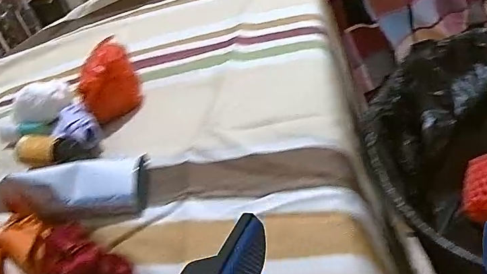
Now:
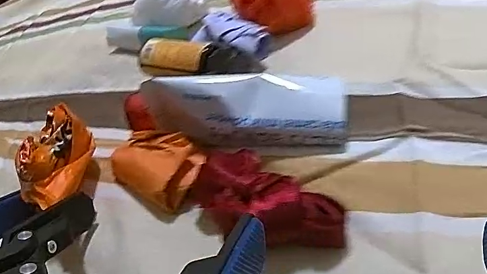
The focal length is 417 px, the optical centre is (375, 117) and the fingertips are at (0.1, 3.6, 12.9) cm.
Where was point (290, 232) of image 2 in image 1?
out of view
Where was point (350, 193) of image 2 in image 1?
[142, 250]
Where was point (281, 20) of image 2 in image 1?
[111, 108]
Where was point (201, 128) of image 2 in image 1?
[45, 209]
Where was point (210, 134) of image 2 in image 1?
[53, 213]
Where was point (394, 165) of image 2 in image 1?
[172, 224]
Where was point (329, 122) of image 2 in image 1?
[123, 195]
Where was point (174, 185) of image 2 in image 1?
[33, 255]
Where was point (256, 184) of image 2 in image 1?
[71, 250]
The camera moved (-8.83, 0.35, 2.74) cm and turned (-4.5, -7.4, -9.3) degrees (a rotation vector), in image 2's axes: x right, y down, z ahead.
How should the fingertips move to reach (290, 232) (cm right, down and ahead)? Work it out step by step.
Match in image 1: out of view, so can't triangulate
Depth by eye ~ 13.9 cm
Right of the camera ~ -3.0 cm
Down from the camera ~ 4.0 cm
Offset = (right, down, depth) - fingertips = (-3.0, 4.0, 13.9) - (0.1, 3.6, 12.9) = (-3.1, 0.4, 1.0) cm
Between the fingers? maybe
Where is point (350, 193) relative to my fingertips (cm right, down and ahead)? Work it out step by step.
Match in image 1: (142, 250)
Lens distortion: too large to triangulate
Depth by eye ~ 16.2 cm
Right of the camera = (x - centre x) * depth / focal length = (350 - 375) * 16.2 / 417 = -1.0 cm
Down from the camera = (y - centre y) * depth / focal length = (193 - 117) * 16.2 / 417 = 3.0 cm
Offset = (right, down, depth) - fingertips = (-1.0, 3.0, 16.2) - (0.1, 3.6, 12.9) = (-1.1, -0.6, 3.3) cm
Between the fingers? no
